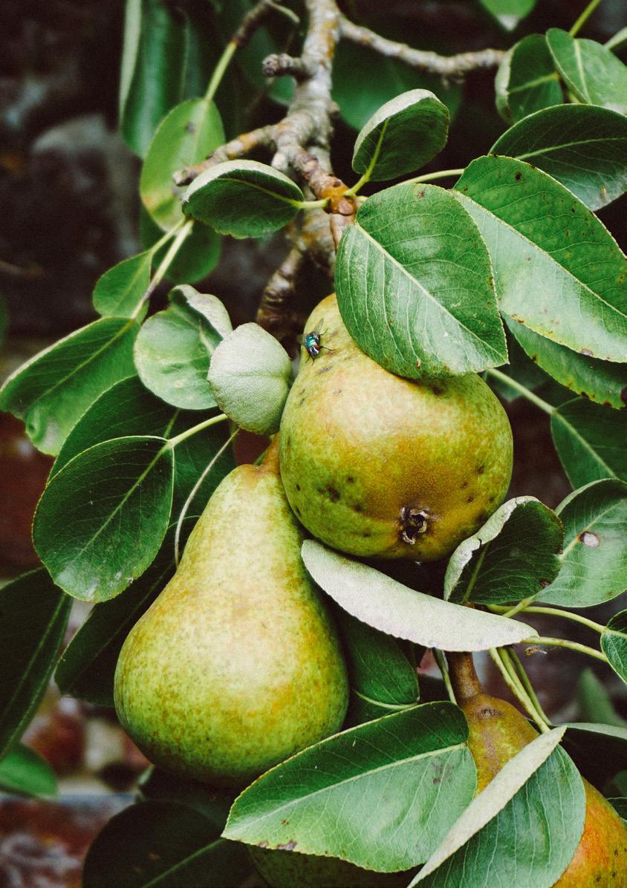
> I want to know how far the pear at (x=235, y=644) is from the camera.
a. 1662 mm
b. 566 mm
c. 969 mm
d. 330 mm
d.
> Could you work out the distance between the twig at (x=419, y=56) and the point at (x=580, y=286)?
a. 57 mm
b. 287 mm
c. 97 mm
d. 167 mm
d.
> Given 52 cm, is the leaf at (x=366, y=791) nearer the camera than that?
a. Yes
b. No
a.
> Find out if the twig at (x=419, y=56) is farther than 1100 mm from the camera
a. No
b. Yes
a.
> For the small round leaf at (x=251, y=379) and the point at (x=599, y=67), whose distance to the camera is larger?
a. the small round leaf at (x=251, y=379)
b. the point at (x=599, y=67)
b.
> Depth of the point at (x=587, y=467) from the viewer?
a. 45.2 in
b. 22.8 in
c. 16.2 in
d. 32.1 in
c.
